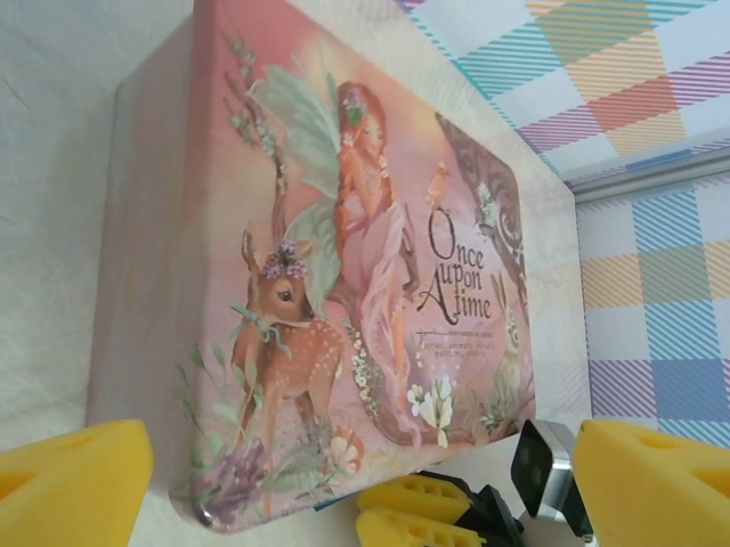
wrist frame vert delta from the tool axis to the pink pictured tin near (342, 227): 0.013 m up
the pink pictured tin near (342, 227) sideways correction: 0.007 m to the left
the pink pictured tin near (342, 227) depth estimate: 0.172 m
